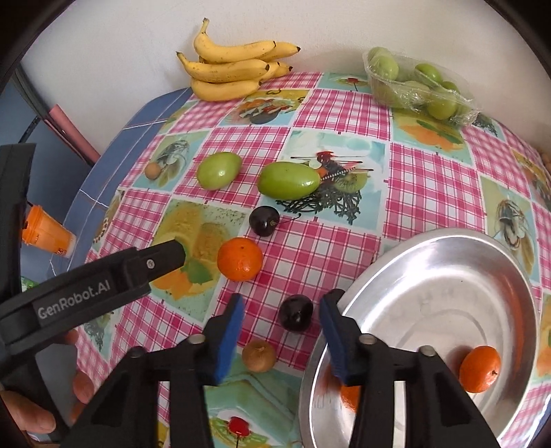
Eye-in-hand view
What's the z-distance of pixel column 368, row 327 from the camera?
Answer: 5.5 in
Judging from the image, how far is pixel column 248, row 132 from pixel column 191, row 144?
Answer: 3.8 in
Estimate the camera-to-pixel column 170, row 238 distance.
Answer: 8.7 in
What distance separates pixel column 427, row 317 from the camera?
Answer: 5.2 in
